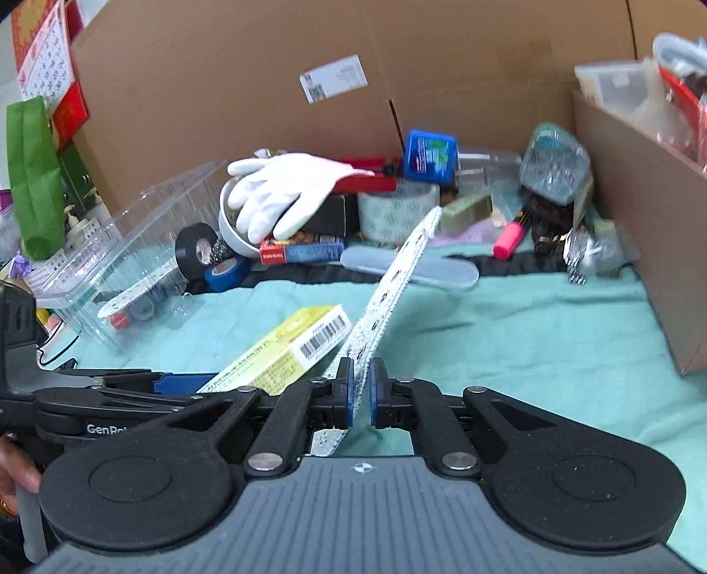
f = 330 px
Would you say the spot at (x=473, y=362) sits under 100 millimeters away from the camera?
no
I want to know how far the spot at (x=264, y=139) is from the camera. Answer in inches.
16 inches
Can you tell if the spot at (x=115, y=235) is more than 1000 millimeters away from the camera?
no
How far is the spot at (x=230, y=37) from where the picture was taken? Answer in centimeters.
31 centimeters
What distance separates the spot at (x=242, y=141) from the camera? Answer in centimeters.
42 centimeters
